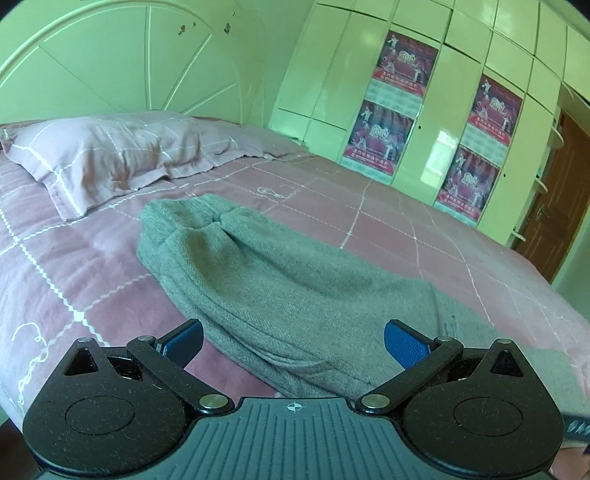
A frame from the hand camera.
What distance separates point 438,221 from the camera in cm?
About 102.1 centimeters.
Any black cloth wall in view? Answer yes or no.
No.
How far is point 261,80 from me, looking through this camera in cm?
About 146.3 centimeters.
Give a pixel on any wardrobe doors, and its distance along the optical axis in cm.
448,122, 163.2 centimeters
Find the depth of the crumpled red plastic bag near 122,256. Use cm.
I don't see a crumpled red plastic bag.
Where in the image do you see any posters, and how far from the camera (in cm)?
402,63, 153.6 centimeters
